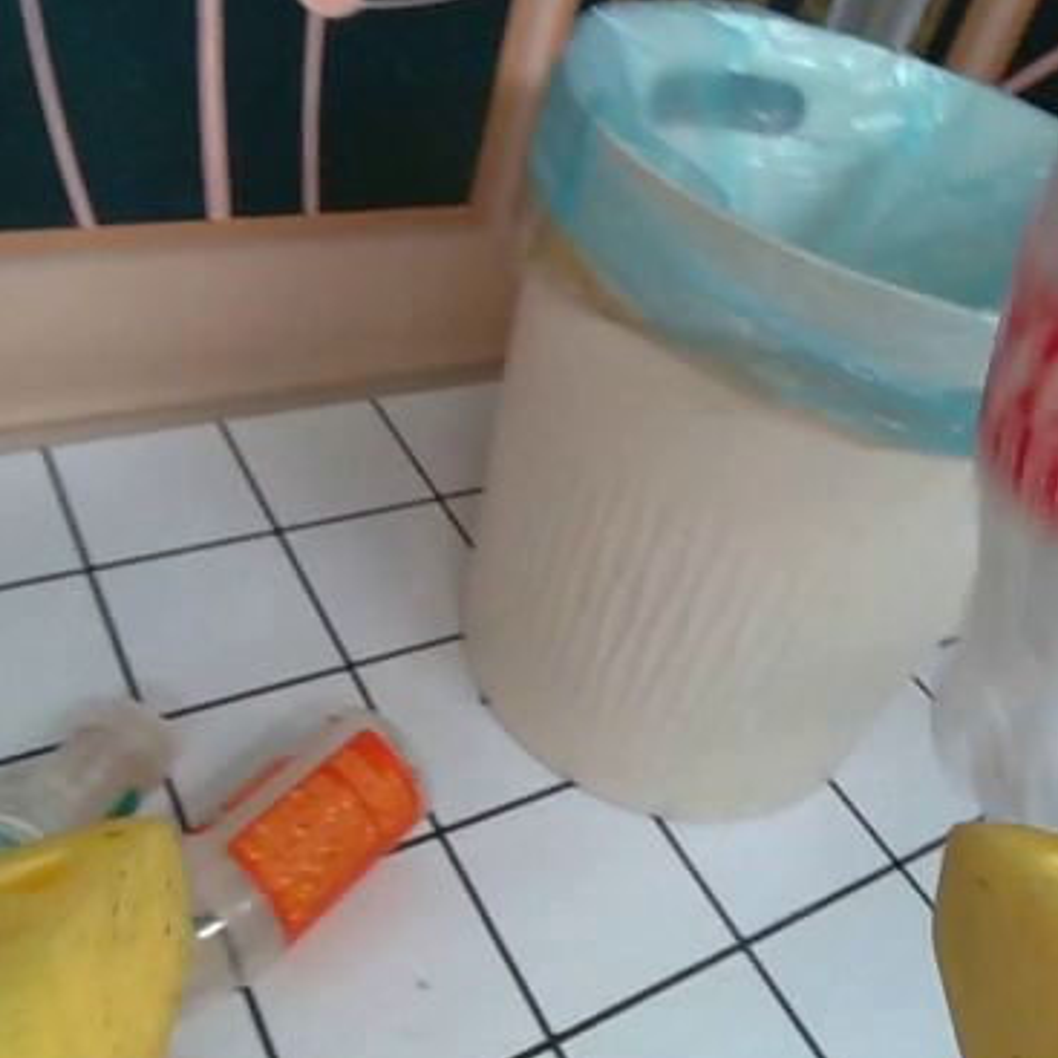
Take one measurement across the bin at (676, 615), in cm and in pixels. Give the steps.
Actual span ≈ 37.6 cm
Edges: (660, 814), (818, 28)
Span in pixels = sqrt((818 - 660)^2 + (814 - 28)^2) = 802 px
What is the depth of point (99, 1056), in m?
0.078
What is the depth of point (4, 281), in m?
0.601
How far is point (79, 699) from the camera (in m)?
0.513
